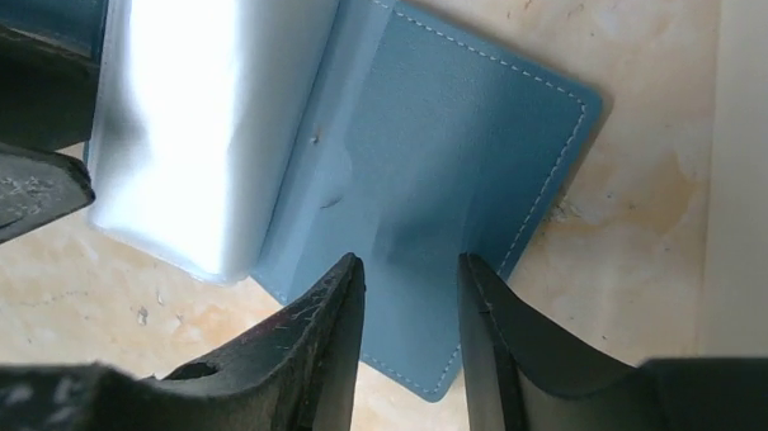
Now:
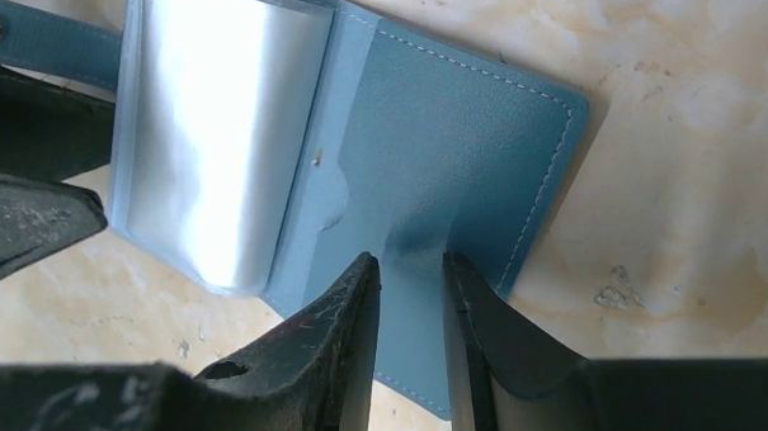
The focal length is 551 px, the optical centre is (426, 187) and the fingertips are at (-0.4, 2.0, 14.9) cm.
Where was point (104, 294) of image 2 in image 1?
[55, 270]
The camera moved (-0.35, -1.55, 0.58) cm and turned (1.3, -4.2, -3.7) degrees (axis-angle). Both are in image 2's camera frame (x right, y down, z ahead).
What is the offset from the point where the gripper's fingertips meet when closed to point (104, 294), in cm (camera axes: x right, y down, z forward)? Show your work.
Same point in image 1: (55, 270)
Lens distortion: small
Corrected for the turn = (55, 270) rotated by (-1.3, 4.2, 3.7) degrees = (105, 257)
Disparity in y = 257 - 294 = -37 px
Pixels from centre = 257 - 187 = 70 px
Depth = (focal length * move down - pixels from centre * move ahead) / disparity = (551 * (-1.55) - 70 * 0.58) / (-37) = (-854.05 - 40.6) / (-37) = -894.65 / (-37) = 24.2 cm
Right of the camera ≈ -14.3 cm
Down from the camera ≈ 4.8 cm
Offset = (right, down, depth) - fingertips = (-14.3, 4.8, 24.2) - (-0.4, 2.0, 14.9) = (-13.9, 2.8, 9.3) cm
Between the fingers? no
